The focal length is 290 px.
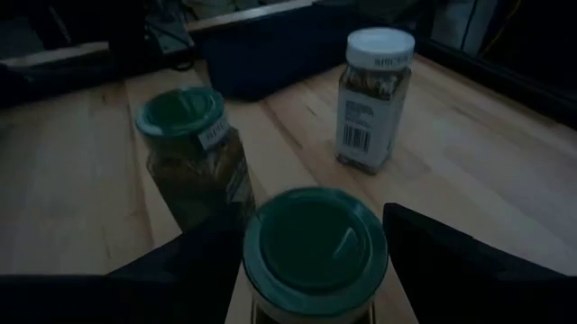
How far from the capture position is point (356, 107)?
21.9 centimetres

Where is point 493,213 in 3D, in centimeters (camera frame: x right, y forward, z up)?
(15.4, 22.0, -3.8)

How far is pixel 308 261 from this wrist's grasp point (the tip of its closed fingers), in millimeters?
28

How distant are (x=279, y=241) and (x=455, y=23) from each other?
334.3 cm

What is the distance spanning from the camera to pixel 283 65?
374 millimetres

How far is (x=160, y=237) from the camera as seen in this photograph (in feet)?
0.72

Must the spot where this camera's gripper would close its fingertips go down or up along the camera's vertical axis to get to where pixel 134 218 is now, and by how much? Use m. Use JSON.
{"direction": "down", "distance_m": 0.025}

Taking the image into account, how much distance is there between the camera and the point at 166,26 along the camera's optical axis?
459mm

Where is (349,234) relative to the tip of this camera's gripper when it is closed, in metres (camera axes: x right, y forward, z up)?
(0.007, -0.021, -0.003)

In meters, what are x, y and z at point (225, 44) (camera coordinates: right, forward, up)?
(-0.092, 0.413, 0.169)

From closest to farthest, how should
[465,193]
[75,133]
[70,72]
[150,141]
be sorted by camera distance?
[150,141] < [465,193] < [75,133] < [70,72]

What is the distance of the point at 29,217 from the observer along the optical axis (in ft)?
0.79

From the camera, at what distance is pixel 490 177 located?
246 mm

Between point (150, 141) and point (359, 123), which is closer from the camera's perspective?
point (150, 141)

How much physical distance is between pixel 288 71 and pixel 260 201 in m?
0.19

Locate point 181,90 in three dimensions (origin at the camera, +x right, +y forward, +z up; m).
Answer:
(-0.060, 0.160, 0.040)

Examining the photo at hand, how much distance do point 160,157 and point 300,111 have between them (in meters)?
0.21

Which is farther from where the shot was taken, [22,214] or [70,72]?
[70,72]

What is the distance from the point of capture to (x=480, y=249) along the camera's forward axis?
69mm

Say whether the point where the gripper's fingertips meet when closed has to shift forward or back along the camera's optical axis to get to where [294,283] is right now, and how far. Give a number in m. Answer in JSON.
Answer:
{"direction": "back", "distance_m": 0.030}

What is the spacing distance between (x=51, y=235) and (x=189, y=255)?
231mm

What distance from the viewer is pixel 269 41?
1.341 ft

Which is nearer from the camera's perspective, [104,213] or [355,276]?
[355,276]

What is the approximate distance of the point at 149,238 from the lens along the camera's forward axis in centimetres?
22.0

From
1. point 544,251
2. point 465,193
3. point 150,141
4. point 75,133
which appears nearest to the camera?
point 150,141

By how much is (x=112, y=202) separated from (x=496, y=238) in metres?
0.30

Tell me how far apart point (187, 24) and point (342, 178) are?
1.484 feet
